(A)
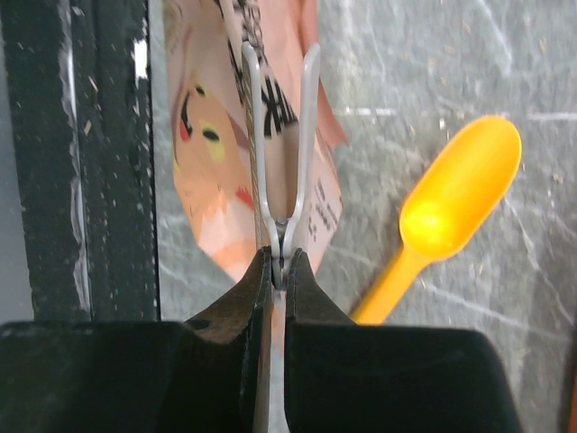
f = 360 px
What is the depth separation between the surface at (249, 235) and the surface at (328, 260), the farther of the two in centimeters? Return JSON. {"answer_cm": 11.5}
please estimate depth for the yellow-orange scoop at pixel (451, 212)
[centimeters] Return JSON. {"answer_cm": 29.6}
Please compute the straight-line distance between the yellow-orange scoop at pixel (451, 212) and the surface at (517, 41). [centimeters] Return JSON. {"answer_cm": 16.0}
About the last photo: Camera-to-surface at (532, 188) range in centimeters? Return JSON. {"answer_cm": 32.3}
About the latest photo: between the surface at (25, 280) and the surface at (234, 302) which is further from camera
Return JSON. {"answer": "surface at (25, 280)"}
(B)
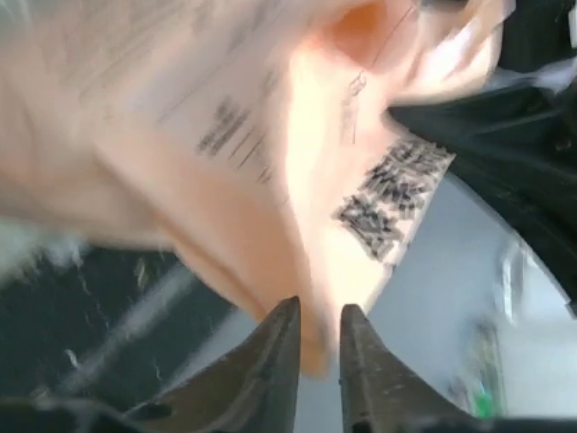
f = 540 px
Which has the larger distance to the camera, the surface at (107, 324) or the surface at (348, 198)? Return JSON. {"answer": "surface at (107, 324)"}
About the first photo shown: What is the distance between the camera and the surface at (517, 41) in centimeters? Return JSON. {"answer_cm": 30.3}
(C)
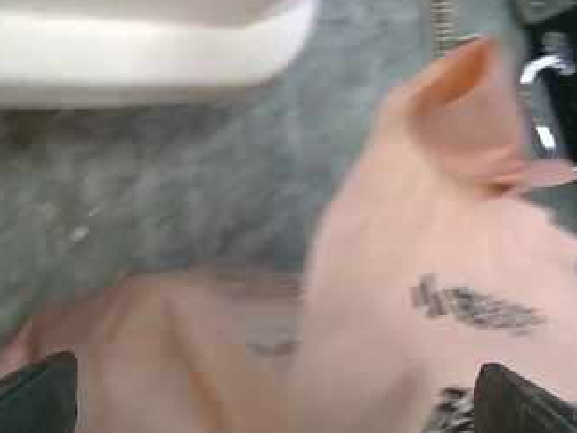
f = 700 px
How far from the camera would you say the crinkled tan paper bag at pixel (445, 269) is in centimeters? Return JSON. {"answer_cm": 20.4}
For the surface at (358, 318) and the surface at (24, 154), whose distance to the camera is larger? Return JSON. {"answer": "surface at (24, 154)"}
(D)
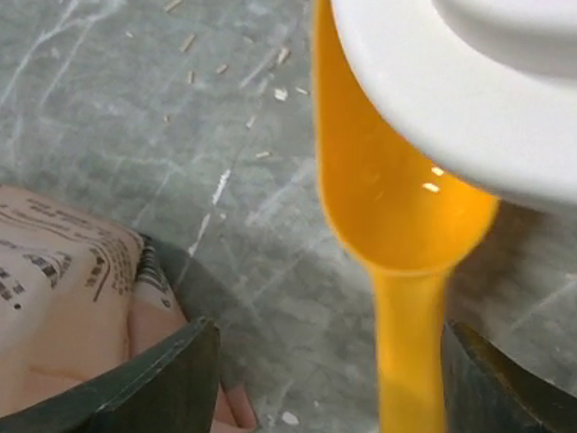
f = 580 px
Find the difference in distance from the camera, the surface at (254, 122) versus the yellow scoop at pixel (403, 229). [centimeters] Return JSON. {"answer_cm": 9.4}
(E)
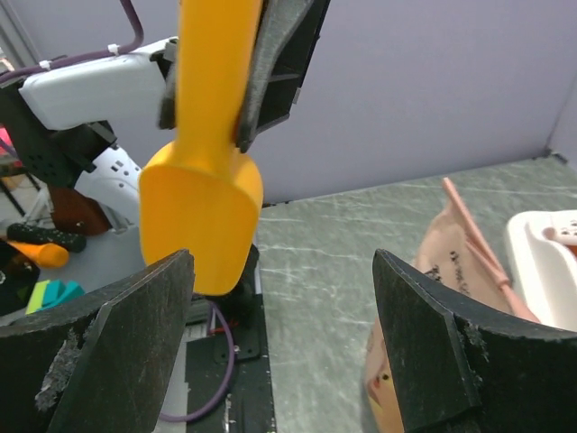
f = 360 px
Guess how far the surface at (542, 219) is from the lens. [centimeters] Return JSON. {"answer_cm": 51.4}
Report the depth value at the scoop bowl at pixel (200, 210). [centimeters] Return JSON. {"answer_cm": 16.2}
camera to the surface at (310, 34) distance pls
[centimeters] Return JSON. {"answer_cm": 18.8}
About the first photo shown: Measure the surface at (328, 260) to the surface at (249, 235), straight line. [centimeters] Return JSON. {"answer_cm": 13.2}
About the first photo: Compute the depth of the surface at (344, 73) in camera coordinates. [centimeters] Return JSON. {"answer_cm": 30.4}
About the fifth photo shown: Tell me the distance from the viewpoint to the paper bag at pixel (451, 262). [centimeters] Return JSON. {"answer_cm": 34.3}
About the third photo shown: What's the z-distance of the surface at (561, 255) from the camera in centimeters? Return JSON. {"answer_cm": 25.1}
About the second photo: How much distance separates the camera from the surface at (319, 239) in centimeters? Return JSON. {"answer_cm": 17.1}
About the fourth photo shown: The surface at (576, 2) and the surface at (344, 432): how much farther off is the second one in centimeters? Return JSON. {"answer_cm": 15.2}
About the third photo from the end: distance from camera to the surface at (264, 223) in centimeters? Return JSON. {"answer_cm": 39.4}
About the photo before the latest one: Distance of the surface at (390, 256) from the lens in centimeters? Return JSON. {"answer_cm": 17.2}
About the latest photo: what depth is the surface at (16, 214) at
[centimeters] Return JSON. {"answer_cm": 154.2}
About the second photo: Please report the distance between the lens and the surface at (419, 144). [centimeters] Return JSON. {"answer_cm": 23.6}
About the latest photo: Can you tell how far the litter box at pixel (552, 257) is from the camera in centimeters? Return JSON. {"answer_cm": 43.6}
